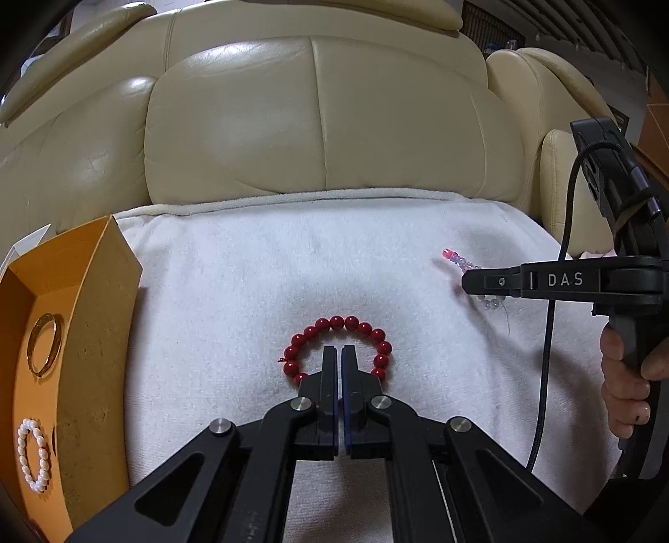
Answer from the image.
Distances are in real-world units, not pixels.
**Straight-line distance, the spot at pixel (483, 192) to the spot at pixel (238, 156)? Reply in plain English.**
Straight-line distance, the spot at pixel (483, 192) to the spot at pixel (238, 156): 38.3 centimetres.

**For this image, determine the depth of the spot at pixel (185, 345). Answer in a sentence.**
The depth of the spot at pixel (185, 345) is 14.7 centimetres.

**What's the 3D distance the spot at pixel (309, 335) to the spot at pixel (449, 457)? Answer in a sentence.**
The direct distance between the spot at pixel (309, 335) and the spot at pixel (449, 457) works out to 11.0 centimetres.

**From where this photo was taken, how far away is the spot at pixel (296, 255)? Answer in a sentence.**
By my estimate, the spot at pixel (296, 255) is 21.6 centimetres from the camera.

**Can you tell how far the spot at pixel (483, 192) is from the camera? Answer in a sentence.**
The spot at pixel (483, 192) is at a depth of 36.6 centimetres.

